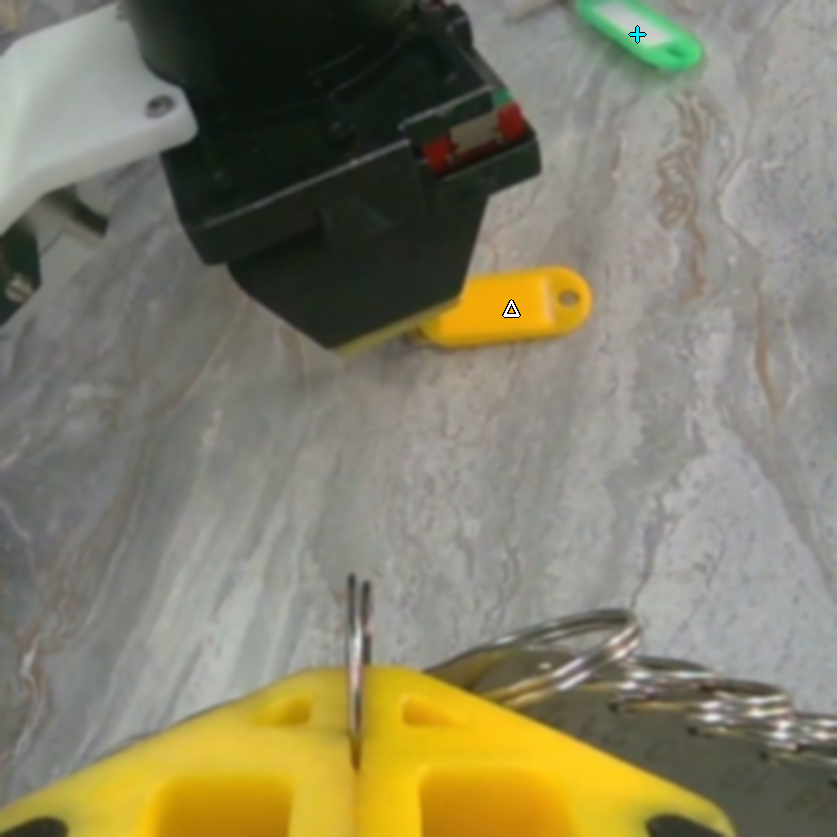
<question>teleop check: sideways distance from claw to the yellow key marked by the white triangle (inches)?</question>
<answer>1.8 inches right</answer>
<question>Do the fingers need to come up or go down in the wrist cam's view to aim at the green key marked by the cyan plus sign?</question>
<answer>Up</answer>
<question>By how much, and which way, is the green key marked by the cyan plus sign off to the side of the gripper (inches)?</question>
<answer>3.6 inches right</answer>
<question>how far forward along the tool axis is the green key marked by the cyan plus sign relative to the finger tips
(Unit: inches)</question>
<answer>9.5 inches</answer>
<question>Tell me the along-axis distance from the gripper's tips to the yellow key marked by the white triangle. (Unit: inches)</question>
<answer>6.8 inches</answer>
